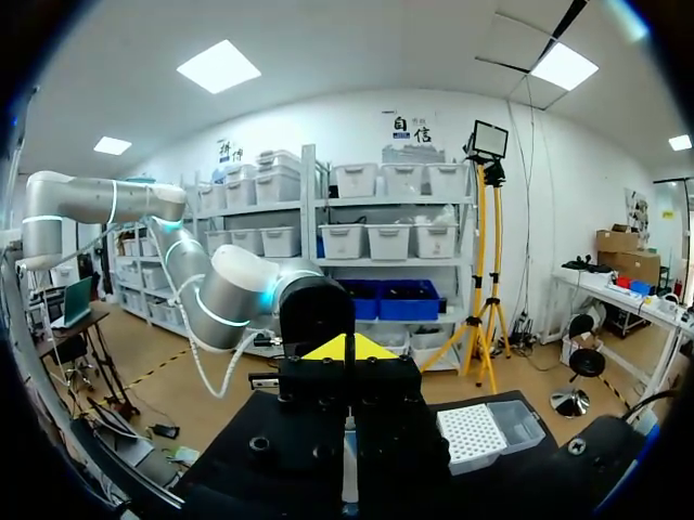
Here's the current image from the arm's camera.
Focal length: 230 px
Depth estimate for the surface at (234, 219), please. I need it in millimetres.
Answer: 2204 millimetres.
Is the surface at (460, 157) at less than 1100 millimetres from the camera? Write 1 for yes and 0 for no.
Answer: 0
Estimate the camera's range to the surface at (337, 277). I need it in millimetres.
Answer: 2160 millimetres.
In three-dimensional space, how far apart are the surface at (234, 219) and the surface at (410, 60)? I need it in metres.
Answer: 2.322 metres.
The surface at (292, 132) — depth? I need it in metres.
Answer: 2.085 metres.
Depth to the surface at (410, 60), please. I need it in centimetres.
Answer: 139.1 centimetres.
